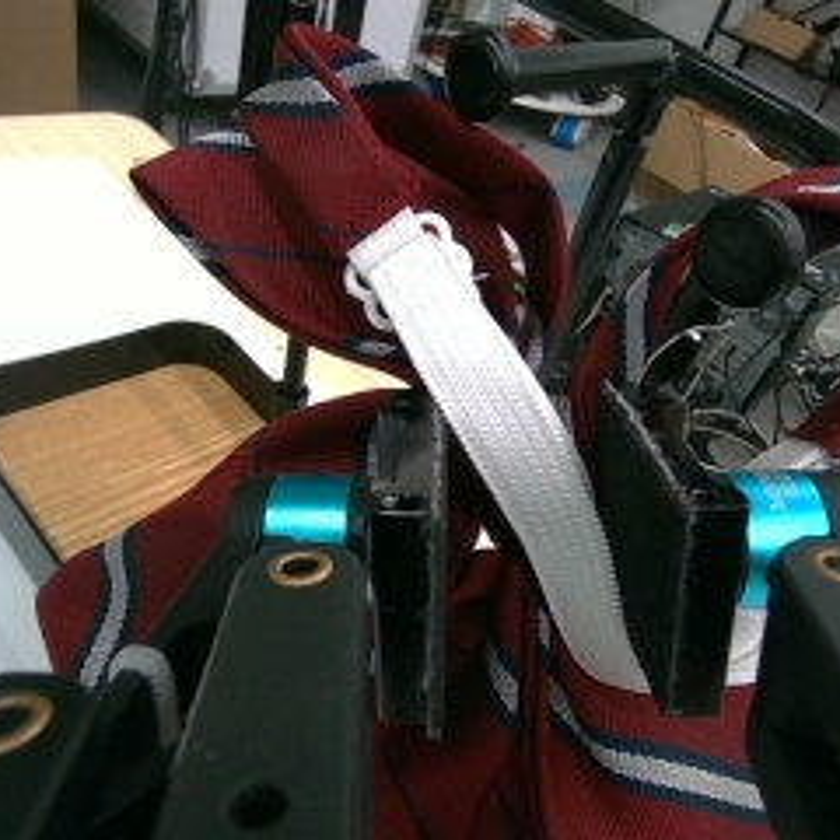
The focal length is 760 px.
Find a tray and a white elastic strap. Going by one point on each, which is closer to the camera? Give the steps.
Tray: at (96, 425), depth ≈ 27.4 cm
White elastic strap: at (477, 376), depth ≈ 9.4 cm
Depths: 9.4 < 27.4
Closer: white elastic strap
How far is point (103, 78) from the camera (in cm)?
206.8
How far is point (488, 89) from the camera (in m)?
0.108
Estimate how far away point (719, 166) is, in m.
2.300
